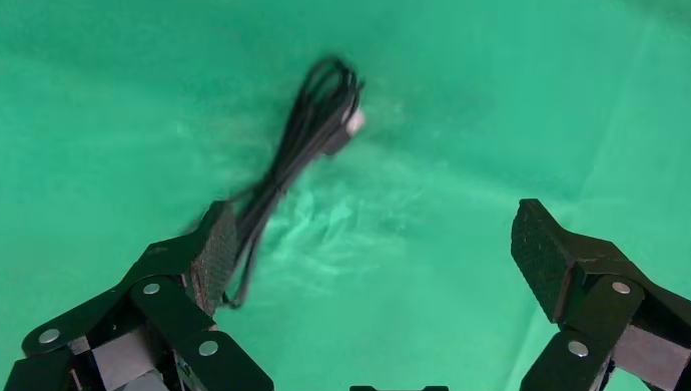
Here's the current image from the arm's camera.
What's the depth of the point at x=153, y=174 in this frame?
around 8.1 inches
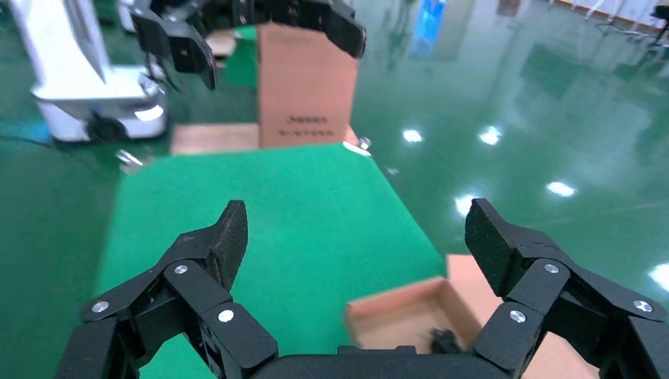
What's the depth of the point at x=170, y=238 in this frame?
around 23.3 inches
